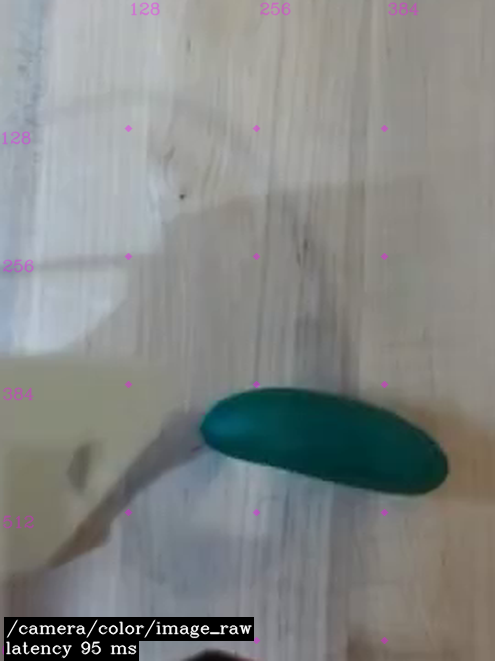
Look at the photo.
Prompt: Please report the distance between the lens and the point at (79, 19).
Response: 31.0 cm

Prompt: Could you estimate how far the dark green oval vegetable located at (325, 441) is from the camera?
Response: 23.8 cm

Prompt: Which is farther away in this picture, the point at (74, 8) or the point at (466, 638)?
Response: the point at (74, 8)

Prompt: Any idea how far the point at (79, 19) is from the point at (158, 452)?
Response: 19.1 cm

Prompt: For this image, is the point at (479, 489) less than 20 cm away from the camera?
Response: nope

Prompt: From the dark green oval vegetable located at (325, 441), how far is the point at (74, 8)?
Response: 21.8 cm

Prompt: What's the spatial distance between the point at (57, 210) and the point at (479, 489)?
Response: 21.1 cm

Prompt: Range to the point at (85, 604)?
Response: 25.2 cm

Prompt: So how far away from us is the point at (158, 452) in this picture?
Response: 26.8 cm

